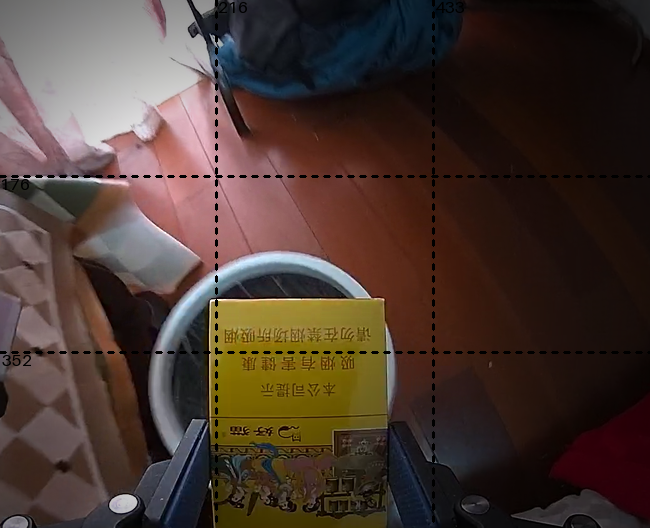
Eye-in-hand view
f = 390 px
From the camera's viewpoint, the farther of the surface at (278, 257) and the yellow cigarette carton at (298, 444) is the surface at (278, 257).
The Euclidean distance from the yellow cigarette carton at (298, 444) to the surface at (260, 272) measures 320mm.
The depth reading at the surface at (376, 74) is 834mm.
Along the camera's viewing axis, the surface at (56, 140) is 839mm out.
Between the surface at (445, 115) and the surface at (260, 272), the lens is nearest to the surface at (260, 272).
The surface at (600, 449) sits 340mm from the camera.
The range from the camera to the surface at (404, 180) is 766mm.
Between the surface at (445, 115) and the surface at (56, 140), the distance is 1003mm.
